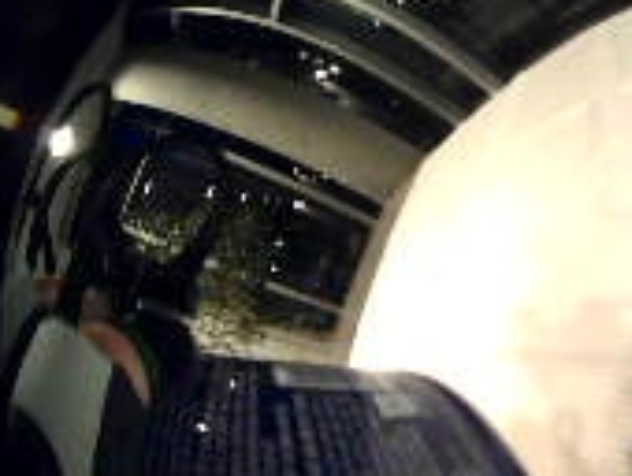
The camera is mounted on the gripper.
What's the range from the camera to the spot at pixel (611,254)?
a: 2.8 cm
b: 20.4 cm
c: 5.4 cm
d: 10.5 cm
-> d
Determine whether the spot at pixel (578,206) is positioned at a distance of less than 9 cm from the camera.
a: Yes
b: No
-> b
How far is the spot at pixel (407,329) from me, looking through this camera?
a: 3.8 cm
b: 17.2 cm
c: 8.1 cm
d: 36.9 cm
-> d
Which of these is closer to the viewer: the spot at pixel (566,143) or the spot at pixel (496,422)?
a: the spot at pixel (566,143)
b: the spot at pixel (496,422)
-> b
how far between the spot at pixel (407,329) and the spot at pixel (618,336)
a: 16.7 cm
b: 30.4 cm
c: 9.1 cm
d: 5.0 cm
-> b
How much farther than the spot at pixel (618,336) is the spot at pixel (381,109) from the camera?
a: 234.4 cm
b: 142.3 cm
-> a
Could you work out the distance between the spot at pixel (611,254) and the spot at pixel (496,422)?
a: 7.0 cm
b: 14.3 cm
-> b
